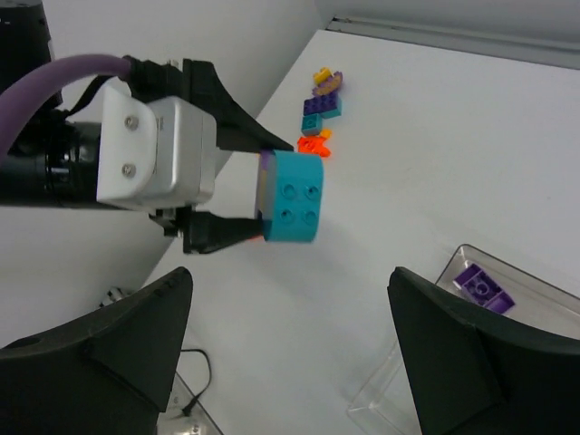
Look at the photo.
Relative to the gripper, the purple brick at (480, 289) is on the right.
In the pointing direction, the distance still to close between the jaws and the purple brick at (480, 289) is 12.8 cm.
